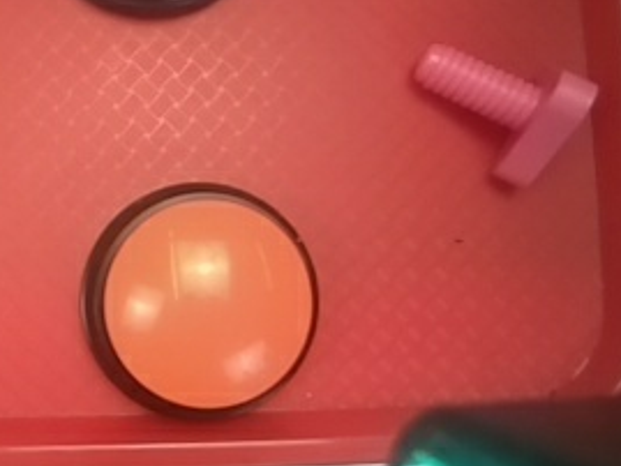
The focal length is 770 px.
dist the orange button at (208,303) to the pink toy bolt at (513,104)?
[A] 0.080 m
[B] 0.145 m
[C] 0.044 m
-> B
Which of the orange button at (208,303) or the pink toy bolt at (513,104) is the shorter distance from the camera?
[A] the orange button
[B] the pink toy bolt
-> A
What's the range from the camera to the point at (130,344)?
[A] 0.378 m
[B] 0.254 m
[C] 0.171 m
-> B
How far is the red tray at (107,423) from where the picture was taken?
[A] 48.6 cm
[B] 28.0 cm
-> B
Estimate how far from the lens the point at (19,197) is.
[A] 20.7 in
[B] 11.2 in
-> B
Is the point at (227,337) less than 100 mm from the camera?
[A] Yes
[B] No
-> B
